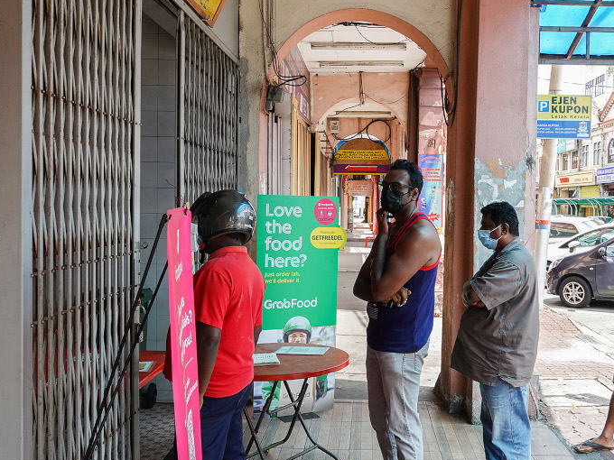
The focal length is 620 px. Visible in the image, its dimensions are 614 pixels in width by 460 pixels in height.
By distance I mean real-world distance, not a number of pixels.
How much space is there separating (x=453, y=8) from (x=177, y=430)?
16.6ft

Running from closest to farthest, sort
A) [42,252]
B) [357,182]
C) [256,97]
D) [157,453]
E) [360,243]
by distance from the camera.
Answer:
[42,252] → [157,453] → [256,97] → [360,243] → [357,182]

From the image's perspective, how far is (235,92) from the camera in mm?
5817

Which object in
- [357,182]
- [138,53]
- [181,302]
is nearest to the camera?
[181,302]

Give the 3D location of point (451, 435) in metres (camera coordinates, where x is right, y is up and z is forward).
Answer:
(1.20, -1.69, 5.04)

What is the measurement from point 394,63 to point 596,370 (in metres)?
6.95

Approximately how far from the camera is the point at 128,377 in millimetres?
3171

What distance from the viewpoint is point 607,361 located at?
25.7 feet

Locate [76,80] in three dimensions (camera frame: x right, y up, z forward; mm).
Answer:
(-995, 643, 2716)

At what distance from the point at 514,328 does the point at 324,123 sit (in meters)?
14.8

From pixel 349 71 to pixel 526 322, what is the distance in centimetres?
1018

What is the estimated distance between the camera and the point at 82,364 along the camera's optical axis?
2.73 m

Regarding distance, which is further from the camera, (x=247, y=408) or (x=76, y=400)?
(x=247, y=408)

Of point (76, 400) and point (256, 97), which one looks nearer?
point (76, 400)

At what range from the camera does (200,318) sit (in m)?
2.58

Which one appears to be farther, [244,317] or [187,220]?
[244,317]

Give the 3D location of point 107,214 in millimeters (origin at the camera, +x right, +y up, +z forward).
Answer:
(-958, 75, 3004)

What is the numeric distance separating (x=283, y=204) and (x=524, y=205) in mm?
2103

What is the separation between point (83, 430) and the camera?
2733mm

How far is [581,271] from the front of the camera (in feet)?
38.3

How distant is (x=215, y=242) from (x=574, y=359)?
21.5 feet

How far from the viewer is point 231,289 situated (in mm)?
2651

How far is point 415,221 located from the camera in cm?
339
